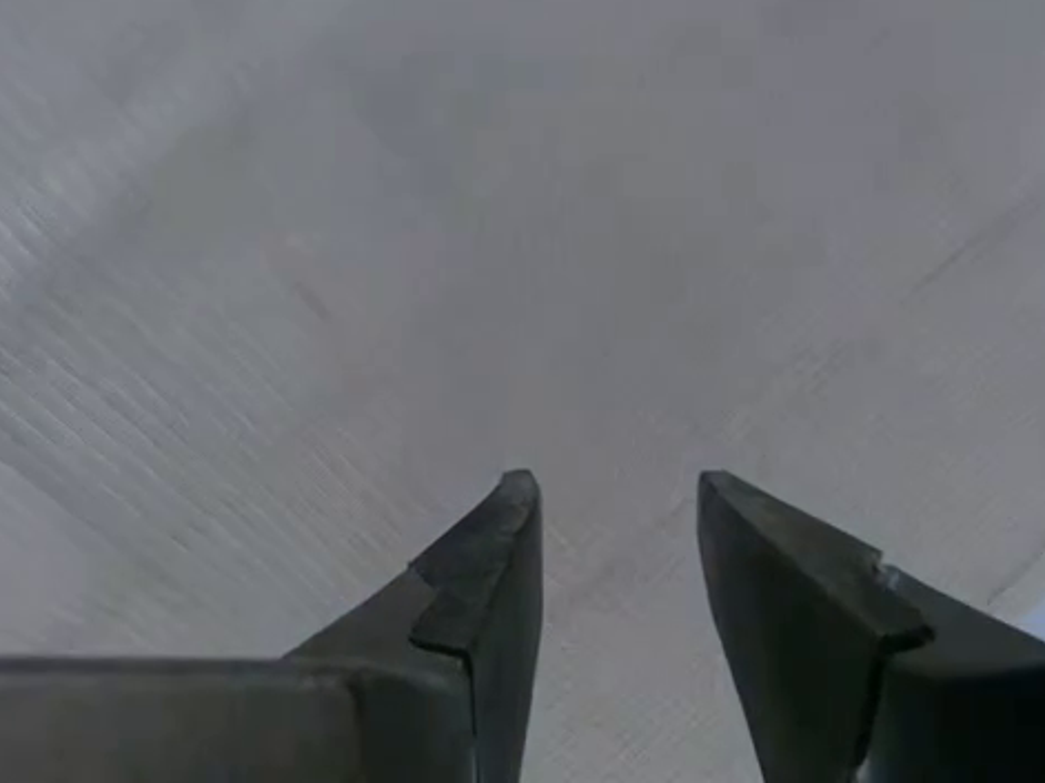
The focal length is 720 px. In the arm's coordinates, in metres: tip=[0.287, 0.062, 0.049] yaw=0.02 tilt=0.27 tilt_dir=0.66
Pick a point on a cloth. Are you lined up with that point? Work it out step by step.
Cloth: pixel (615, 517)
Where the gripper would land: (545, 434)
Gap right in the picture ≈ 0.017 m
Gap up in the picture ≈ -0.021 m
Picture right, in the arm's axes = (cos(yaw), sin(yaw)) = (cos(0.02), sin(0.02)) = (1.000, 0.020)
Picture up, in the arm's axes = (-sin(yaw), cos(yaw)) = (-0.020, 1.000)
Move = gap right × picture right + gap up × picture up = 0.017 × (1.000, 0.020) + (-0.021) × (-0.020, 1.000) = (0.017, -0.021) m
Goal = tip + move = (0.287, 0.062) + (0.017, -0.021) = (0.304, 0.041) m
Length of the move = √(0.017² + (-0.021)²) = 0.027 m
Lined up (within 0.02 m)? 0.027 ≥ 0.02, so no
